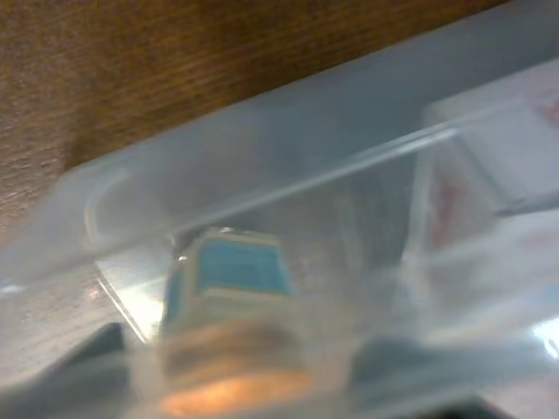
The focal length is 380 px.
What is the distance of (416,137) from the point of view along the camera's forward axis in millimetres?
133

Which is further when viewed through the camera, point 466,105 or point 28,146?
point 466,105

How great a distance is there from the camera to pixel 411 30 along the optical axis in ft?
0.366

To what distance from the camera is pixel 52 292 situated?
0.137 metres

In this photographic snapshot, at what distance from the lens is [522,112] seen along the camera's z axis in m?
0.135

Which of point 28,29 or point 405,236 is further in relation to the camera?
point 405,236

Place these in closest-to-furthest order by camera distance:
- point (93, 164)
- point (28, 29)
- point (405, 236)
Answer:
point (28, 29) < point (93, 164) < point (405, 236)

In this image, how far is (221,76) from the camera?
0.357ft

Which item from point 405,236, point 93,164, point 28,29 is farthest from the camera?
point 405,236

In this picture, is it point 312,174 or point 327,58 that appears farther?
point 312,174

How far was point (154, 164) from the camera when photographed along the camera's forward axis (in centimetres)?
12.0

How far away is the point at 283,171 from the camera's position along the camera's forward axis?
0.130 meters

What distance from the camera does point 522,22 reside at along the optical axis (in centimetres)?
11.8

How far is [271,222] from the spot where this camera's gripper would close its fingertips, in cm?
5.4

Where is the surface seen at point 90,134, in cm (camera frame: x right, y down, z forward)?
(-5.8, -2.3, 11.1)

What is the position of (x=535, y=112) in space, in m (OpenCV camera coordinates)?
(0.087, -0.033, 0.136)

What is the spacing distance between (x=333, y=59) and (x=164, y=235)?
3.18 inches

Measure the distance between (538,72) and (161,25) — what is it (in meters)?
0.119

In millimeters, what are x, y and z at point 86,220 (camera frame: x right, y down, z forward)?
(-67, 4, 126)

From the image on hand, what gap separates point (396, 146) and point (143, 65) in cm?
8.5

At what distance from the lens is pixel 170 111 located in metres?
0.111

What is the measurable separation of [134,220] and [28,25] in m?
0.065

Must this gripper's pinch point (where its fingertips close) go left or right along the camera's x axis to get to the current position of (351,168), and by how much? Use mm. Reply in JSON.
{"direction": "right", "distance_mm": 34}

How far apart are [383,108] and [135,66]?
0.254 ft

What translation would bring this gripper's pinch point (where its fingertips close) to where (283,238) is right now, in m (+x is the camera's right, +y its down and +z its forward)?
(0.011, -0.023, 0.049)

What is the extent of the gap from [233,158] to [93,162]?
4.5cm
